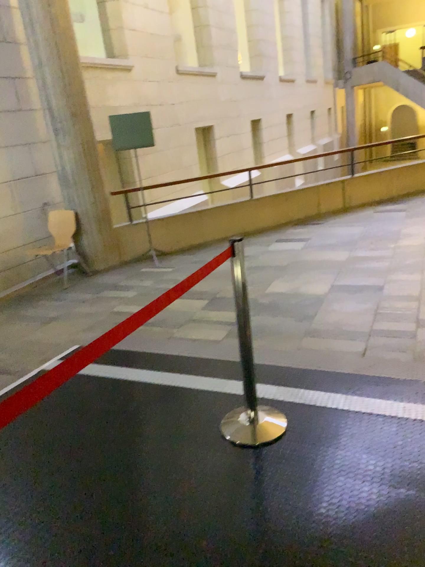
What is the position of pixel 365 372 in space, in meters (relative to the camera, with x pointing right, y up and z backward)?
(0.95, -0.58, -2.91)

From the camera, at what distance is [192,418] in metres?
2.61

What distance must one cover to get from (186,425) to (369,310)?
1976mm

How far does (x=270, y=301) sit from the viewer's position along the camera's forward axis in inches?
167

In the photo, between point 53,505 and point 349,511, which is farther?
point 53,505

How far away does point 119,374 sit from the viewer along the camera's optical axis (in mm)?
3230

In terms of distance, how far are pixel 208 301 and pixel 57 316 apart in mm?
1457

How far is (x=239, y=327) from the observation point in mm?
2287

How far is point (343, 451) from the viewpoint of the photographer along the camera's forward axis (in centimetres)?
219

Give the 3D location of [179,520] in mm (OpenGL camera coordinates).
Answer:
(-129, -972, -1884)

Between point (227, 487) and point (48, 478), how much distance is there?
0.86 meters

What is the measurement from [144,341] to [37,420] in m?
1.10

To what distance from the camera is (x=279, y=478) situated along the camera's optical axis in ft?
6.78

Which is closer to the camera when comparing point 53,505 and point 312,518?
point 312,518

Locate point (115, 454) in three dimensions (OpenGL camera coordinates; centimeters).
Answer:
(-48, -88, -235)

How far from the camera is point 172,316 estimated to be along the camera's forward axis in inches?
167

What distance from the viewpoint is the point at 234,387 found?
294 cm

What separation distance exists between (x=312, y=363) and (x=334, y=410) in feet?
1.91

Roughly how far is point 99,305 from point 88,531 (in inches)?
116

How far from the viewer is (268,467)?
7.04 ft
